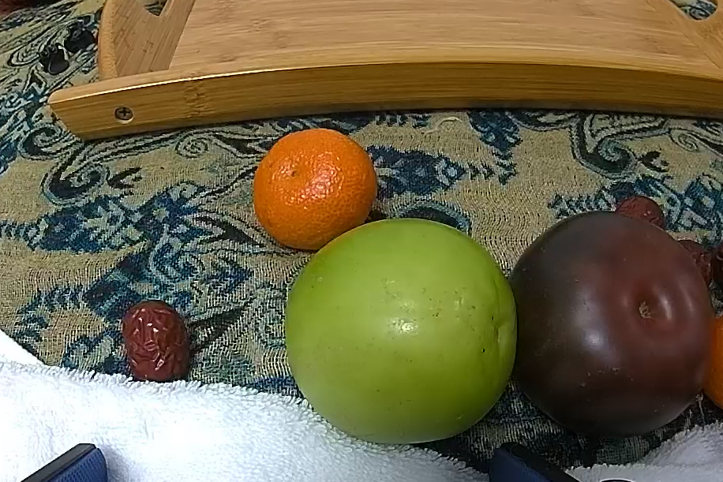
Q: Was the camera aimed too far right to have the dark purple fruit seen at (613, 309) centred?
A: no
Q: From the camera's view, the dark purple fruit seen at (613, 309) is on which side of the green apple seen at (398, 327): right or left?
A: right
